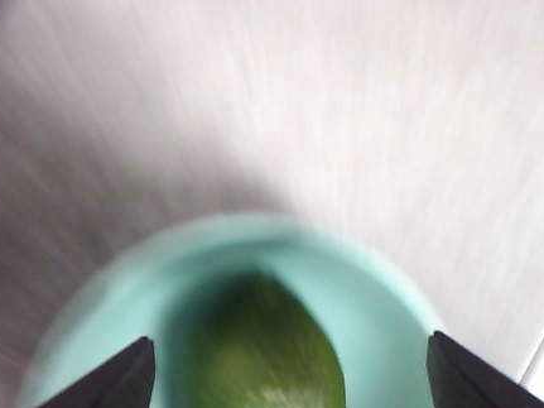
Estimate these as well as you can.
Which vertical edge of the picture, left or right, is furthest from the bowl at (385, 327)? -> Left
Is it true that the part of the bowl at (385, 327) is anywhere but the right half of the image? -> No
